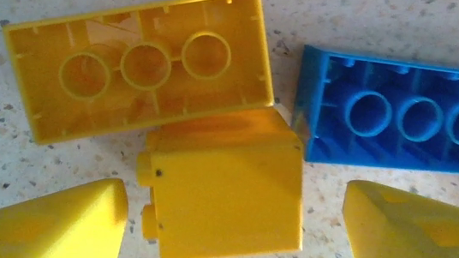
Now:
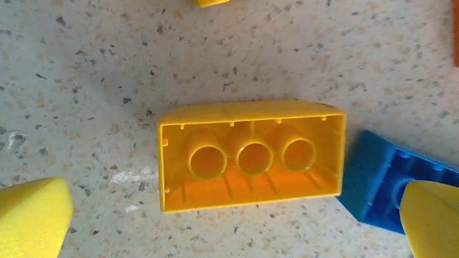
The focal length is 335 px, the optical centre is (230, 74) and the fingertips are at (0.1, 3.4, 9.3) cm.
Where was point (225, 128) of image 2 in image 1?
[101, 29]
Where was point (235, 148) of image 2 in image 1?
[118, 56]
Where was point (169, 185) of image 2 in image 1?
[39, 109]
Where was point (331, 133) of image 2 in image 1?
[246, 20]
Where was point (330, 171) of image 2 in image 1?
[254, 72]
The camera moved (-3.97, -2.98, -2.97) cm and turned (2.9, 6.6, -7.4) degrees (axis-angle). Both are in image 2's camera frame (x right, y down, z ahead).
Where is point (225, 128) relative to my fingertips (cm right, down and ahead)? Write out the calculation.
Same point in image 1: (101, 29)
Lens distortion: small
With the camera's turn undone = (101, 29) rotated by (-2.9, -6.6, 7.4) degrees = (62, 25)
Shift in x = 62 - 225 = -163 px
Pixels from centre = 62 - 230 = -168 px
Depth = (focal length * move right - pixels from centre * move ahead) / shift = (335 * (-3.97) - (-168) * (-2.97)) / (-163) = (-1329.95 - 498.96) / (-163) = -1828.91 / (-163) = 11.2 cm
Right of the camera = (x - centre x) * depth / focal length = (225 - 230) * 11.2 / 335 = -0.2 cm
Down from the camera = (y - centre y) * depth / focal length = (128 - 74) * 11.2 / 335 = 1.8 cm
From the fingertips = (right, down, depth) - fingertips = (-0.2, 1.8, 11.2) - (0.1, 3.4, 9.3) = (-0.3, -1.6, 1.9) cm
Between the fingers? no
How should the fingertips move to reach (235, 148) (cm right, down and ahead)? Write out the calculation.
Same point in image 1: (118, 56)
Lens distortion: small
With the camera's turn undone = (118, 56) rotated by (-2.9, -6.6, 7.4) degrees = (76, 55)
Shift in x = 76 - 235 = -159 px
Pixels from centre = 76 - 230 = -154 px
Depth = (focal length * move right - pixels from centre * move ahead) / shift = (335 * (-3.97) - (-154) * (-2.97)) / (-159) = (-1329.95 - 457.38) / (-159) = -1787.33 / (-159) = 11.2 cm
Right of the camera = (x - centre x) * depth / focal length = (235 - 230) * 11.2 / 335 = 0.2 cm
Down from the camera = (y - centre y) * depth / focal length = (148 - 74) * 11.2 / 335 = 2.5 cm
From the fingertips = (right, down, depth) - fingertips = (0.2, 2.5, 11.2) - (0.1, 3.4, 9.3) = (0.1, -0.9, 1.9) cm
Between the fingers? no
